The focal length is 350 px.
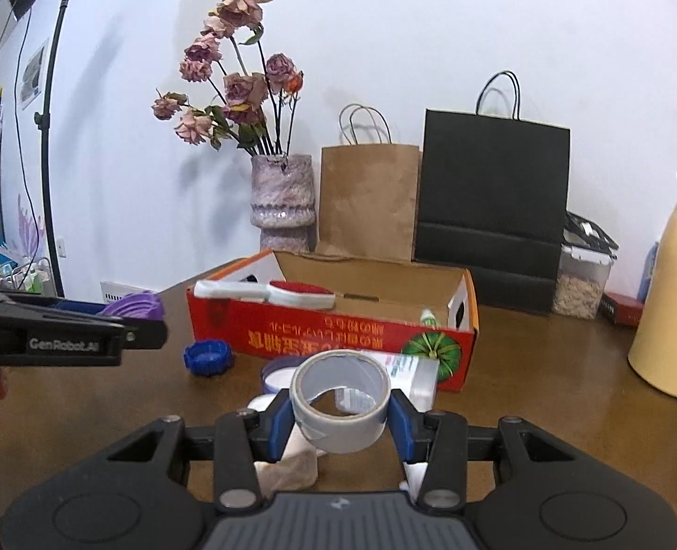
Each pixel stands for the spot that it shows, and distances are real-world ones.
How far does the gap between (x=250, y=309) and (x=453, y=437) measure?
1.016ft

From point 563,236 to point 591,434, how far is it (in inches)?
13.66

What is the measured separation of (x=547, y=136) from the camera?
0.457m

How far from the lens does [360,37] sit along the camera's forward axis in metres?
0.615

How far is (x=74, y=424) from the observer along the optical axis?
23.9 cm

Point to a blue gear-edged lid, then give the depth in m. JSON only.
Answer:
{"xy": [208, 356], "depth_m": 0.359}

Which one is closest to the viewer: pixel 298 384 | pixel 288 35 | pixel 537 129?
pixel 298 384

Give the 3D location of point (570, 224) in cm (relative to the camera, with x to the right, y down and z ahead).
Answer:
(38.8, -9.6, 48.7)

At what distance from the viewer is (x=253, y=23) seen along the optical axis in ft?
1.379

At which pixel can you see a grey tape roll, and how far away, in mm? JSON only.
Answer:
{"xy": [340, 398], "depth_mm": 282}

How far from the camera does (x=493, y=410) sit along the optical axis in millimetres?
291

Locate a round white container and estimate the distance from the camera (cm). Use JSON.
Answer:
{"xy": [280, 375], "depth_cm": 34.2}

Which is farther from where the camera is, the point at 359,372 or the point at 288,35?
the point at 288,35

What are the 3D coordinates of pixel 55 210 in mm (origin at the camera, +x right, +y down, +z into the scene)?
(-1323, -351, 1209)

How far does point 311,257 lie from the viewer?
1.889 ft

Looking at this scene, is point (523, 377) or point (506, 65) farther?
point (506, 65)

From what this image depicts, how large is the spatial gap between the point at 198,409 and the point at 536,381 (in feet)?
1.184

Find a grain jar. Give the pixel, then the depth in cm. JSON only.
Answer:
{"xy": [578, 282], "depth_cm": 49.8}

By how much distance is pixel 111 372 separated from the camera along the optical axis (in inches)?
13.06

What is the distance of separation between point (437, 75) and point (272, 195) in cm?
40.9

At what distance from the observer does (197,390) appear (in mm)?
316
